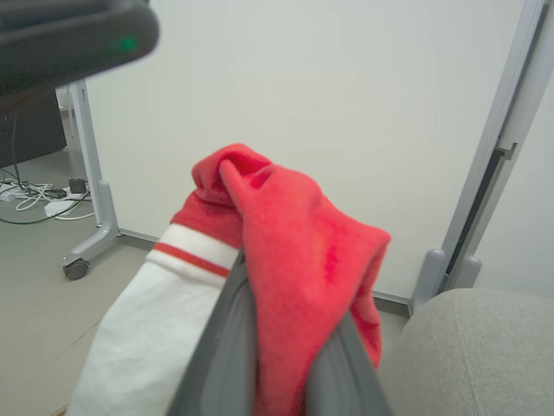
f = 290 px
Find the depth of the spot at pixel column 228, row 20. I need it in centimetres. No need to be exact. 58 cm
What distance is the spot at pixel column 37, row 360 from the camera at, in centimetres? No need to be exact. 60 cm
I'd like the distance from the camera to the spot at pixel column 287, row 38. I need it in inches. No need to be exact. 22 in
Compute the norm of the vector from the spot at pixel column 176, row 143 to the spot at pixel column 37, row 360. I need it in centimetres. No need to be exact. 58 cm
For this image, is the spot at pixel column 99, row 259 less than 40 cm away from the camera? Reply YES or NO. NO
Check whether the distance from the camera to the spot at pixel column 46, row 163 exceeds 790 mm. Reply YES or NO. YES
